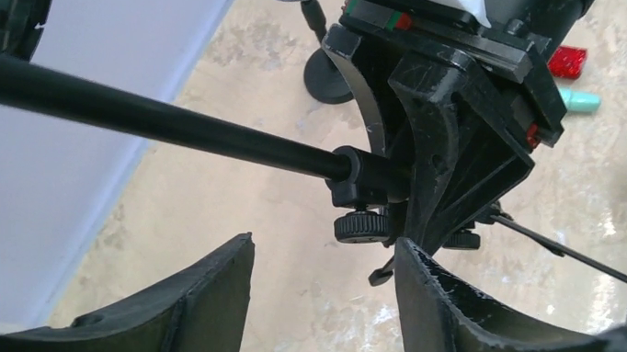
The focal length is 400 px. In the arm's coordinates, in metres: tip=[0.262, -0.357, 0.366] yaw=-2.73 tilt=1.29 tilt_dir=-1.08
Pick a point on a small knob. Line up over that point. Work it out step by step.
Small knob: pixel (362, 226)
Where the gripper would land: (420, 324)
Offset right in the image ≈ 0.014 m (measured in the arm's xy plane; from this camera angle, the point appears left of the landing spot)
Offset up in the image ≈ 0.006 m
Image right, in the arm's axes = (cos(yaw), sin(yaw)) = (cos(-2.73), sin(-2.73)) = (-0.916, -0.400)
Image up, in the arm's axes = (-sin(yaw), cos(yaw)) = (0.400, -0.916)
Move = offset right * image right + offset up * image up = 0.014 * (-0.916, -0.400) + 0.006 * (0.400, -0.916) = (-0.010, -0.011) m
New position = tip + move = (0.262, -0.357) + (-0.010, -0.011) = (0.252, -0.368) m
Distance to move = sqrt((-0.010)^2 + (-0.011)^2) = 0.015 m
Lined up before the move (within 0.02 m)? 0.015 < 0.02, so yes
